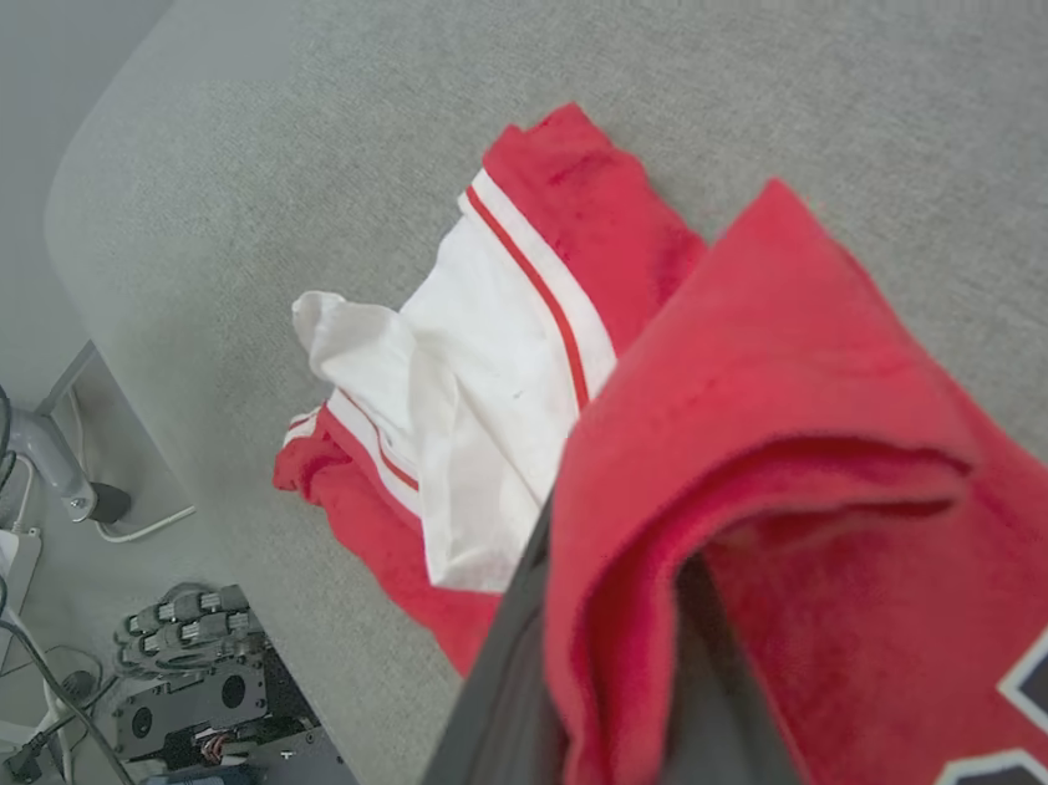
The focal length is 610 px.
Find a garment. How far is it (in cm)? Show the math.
Pixel: (466, 375)
Opposite edges: (346, 547), (587, 118)
Apparent size = sqrt((587 - 346)^2 + (547 - 118)^2) = 492 px
True size ≈ 17.7 cm
Distance from the camera = focal length * true size / apparent size = 610 * 17.7 / 492 = 21.9 cm
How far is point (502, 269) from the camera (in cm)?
20.8
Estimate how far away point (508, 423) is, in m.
0.194
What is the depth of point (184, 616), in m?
0.480
